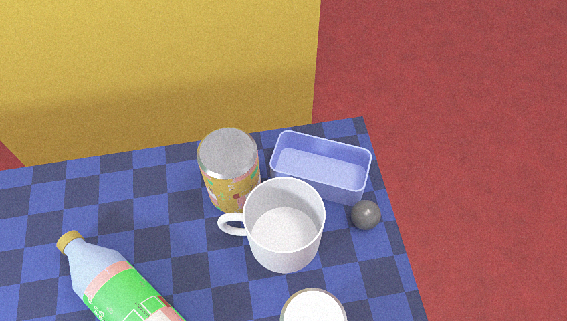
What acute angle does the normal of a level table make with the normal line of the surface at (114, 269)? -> 30 degrees
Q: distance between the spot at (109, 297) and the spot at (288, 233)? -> 9 inches
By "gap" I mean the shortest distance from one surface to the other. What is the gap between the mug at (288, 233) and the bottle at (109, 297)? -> 4 inches
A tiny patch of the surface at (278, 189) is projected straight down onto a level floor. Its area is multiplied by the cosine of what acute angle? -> 89 degrees
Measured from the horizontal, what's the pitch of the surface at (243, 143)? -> 0 degrees
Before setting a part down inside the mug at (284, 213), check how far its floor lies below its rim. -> 3 inches
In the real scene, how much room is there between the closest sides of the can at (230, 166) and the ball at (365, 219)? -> 5 inches
